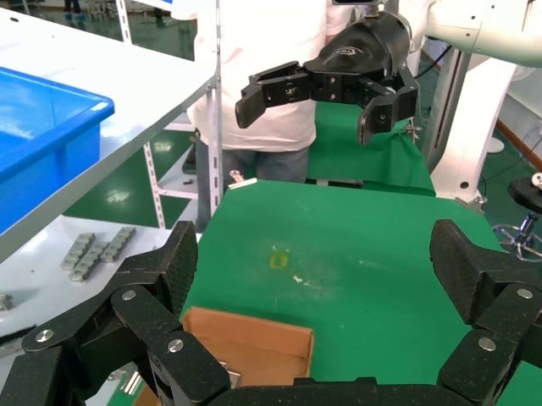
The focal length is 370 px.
The camera sees the point at (185, 42) at a depth of 464.0 centimetres.
Along the camera's viewing axis, the point at (356, 91) is 33.3 centimetres out.
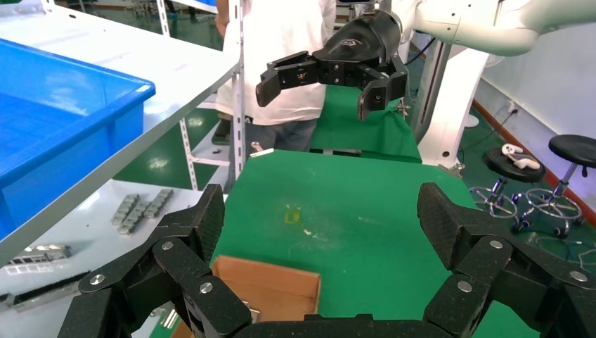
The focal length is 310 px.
The camera sees the point at (441, 105) at a depth of 180.9 centimetres.
Along the camera's viewing axis, the point at (413, 127) is 198.6 centimetres out.
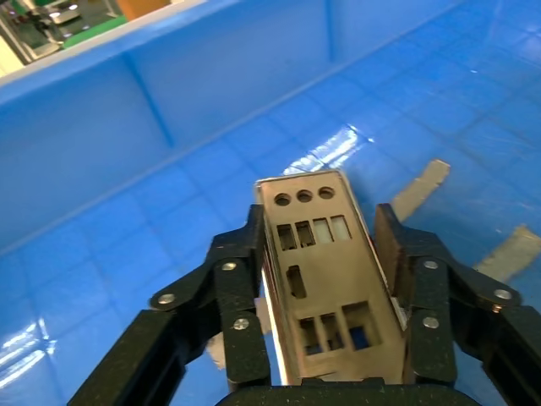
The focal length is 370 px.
The camera sees the point at (161, 192) at a depth of 21.1 centimetres.
Along the camera's viewing axis, the point at (530, 220) is 16.3 centimetres out.
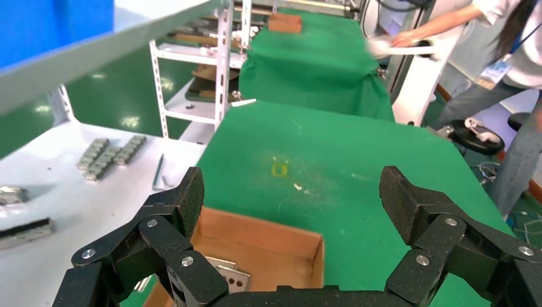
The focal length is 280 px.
The camera sees the point at (96, 217) at a depth of 57.2 centimetres.
Along the camera's viewing axis, the point at (272, 175) is 55.9 centimetres out.
